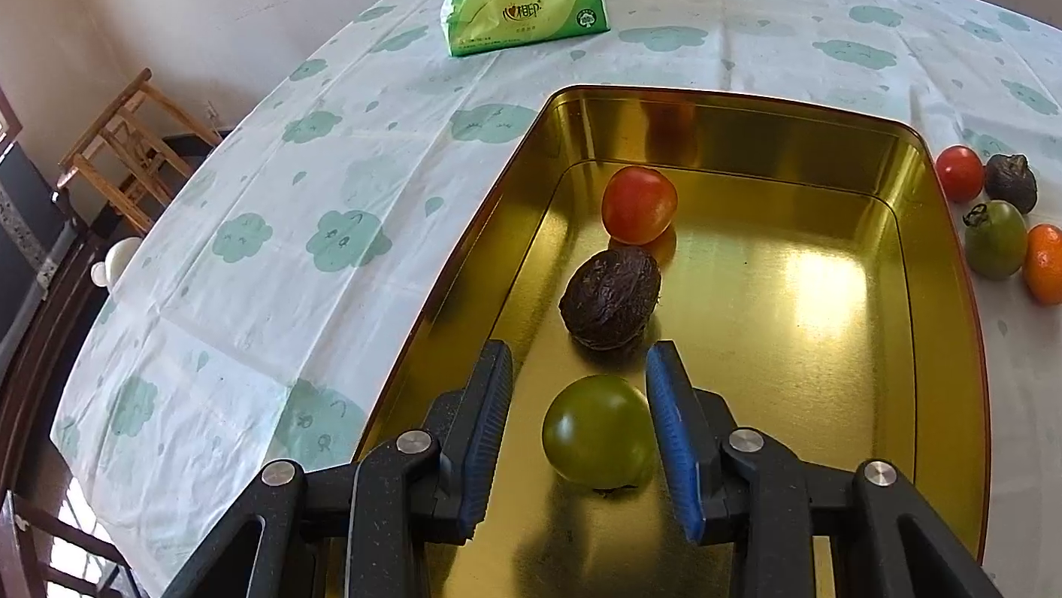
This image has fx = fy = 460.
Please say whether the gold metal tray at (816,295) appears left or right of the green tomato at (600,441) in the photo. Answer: right
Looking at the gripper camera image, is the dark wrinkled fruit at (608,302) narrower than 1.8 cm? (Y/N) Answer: N
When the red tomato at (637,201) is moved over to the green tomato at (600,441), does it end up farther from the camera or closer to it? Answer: closer
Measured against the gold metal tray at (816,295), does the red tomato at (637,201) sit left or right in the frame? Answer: left
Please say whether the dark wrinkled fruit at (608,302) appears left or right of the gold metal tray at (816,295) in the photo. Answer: left
